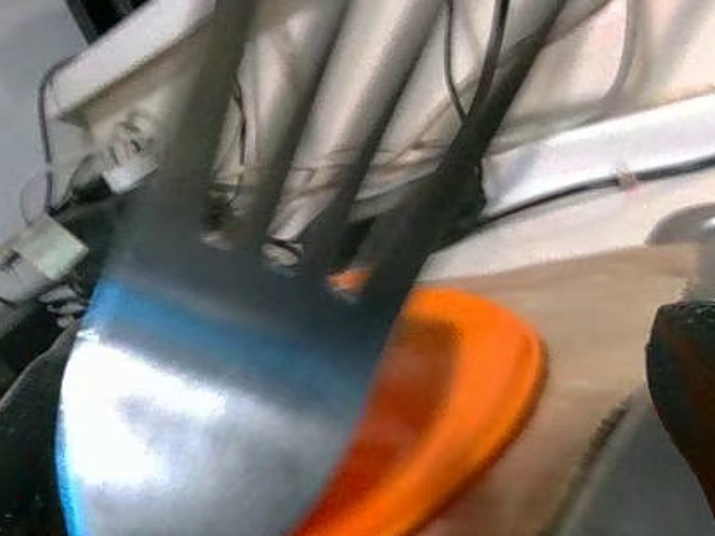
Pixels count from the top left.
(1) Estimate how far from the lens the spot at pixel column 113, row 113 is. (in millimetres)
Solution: Roughly 749 millimetres.
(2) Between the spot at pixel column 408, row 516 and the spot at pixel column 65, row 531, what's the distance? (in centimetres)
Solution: My estimate is 16.0 centimetres.
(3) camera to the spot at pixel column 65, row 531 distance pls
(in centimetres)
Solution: The depth is 6.6 centimetres.
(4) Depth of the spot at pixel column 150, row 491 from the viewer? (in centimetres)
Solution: Roughly 6.6 centimetres from the viewpoint.
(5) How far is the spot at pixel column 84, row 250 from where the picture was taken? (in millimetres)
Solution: It's about 633 millimetres away.
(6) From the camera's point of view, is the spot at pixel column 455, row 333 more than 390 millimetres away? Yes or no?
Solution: No.
